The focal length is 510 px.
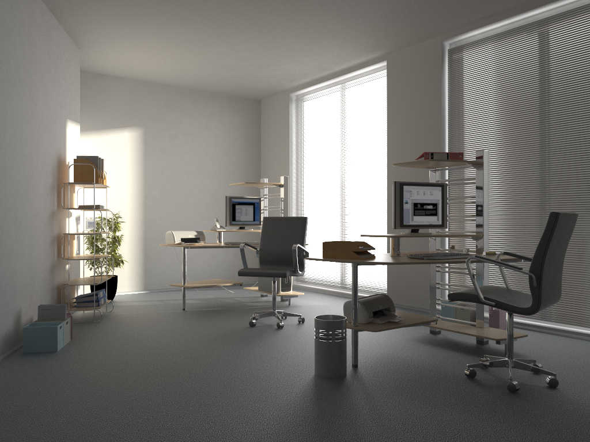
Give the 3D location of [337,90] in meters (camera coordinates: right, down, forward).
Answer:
(0.58, -1.78, 6.95)

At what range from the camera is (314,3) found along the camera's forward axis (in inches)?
184

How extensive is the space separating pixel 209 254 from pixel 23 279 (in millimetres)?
3778

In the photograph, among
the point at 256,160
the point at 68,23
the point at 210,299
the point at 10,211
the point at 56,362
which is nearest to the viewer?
the point at 56,362

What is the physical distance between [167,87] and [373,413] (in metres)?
6.06

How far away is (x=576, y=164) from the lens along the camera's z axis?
4413 millimetres

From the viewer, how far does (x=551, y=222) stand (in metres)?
2.85

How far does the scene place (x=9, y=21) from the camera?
3.86m

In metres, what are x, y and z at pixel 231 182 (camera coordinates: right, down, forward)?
(-1.00, -0.60, 8.05)

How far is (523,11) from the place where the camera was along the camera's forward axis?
473cm

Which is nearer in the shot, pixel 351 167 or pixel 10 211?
pixel 10 211

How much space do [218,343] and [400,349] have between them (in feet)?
4.80

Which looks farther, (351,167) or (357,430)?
(351,167)

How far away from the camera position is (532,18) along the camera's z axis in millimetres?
4808

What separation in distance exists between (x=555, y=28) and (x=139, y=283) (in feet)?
19.1

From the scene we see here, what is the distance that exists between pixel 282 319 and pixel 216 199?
3.21 metres

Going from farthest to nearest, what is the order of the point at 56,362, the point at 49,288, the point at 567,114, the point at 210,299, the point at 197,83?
the point at 197,83 > the point at 210,299 > the point at 49,288 > the point at 567,114 > the point at 56,362

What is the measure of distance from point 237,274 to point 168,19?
13.8 feet

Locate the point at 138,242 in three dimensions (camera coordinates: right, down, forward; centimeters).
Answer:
(-219, 30, 717)

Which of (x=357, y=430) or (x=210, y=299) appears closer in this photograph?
(x=357, y=430)

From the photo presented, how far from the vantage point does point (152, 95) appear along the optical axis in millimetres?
7290

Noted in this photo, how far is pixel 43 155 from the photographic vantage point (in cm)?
465

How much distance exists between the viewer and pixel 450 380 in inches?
125
